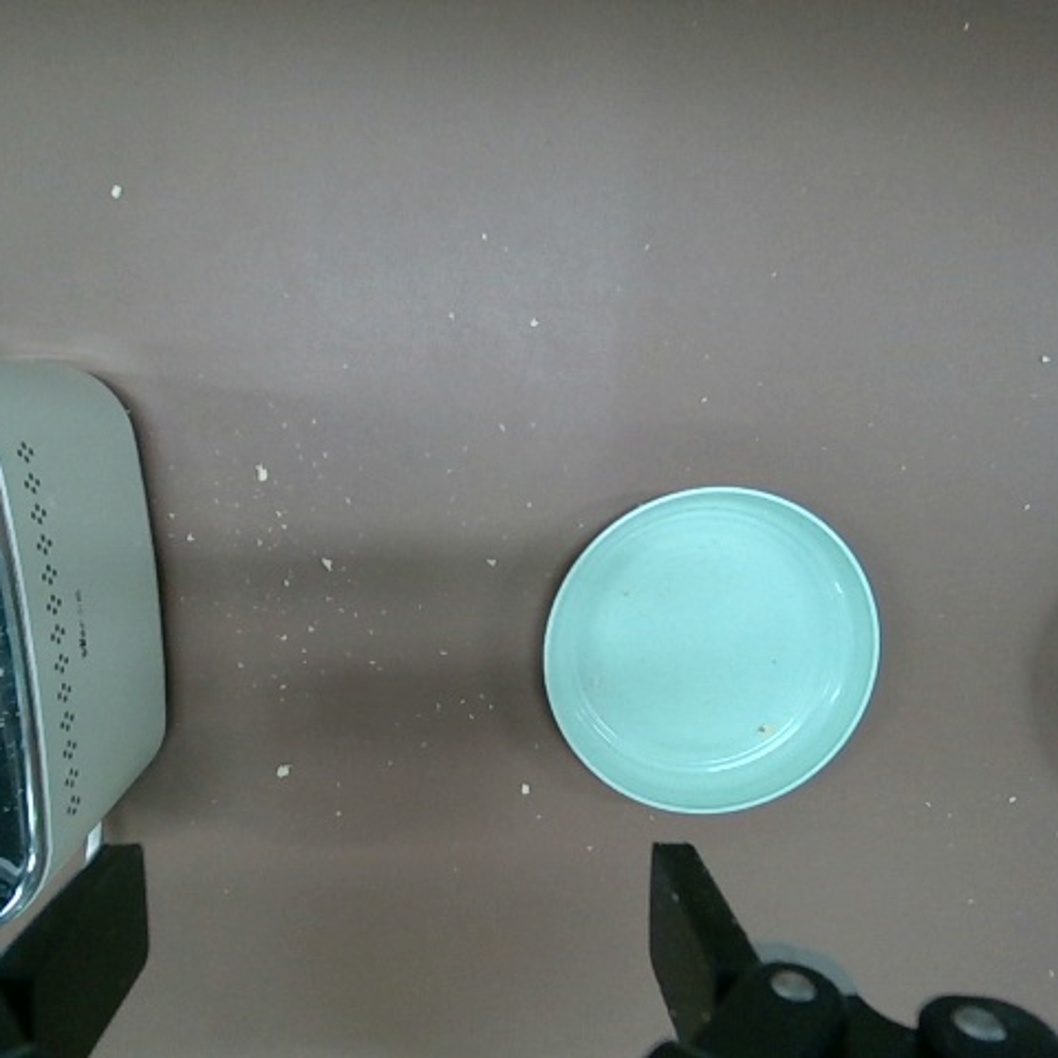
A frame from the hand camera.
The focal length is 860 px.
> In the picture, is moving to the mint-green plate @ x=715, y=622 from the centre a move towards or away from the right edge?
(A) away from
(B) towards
B
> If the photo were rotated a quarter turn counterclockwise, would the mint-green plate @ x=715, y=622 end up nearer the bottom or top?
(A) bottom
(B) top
B
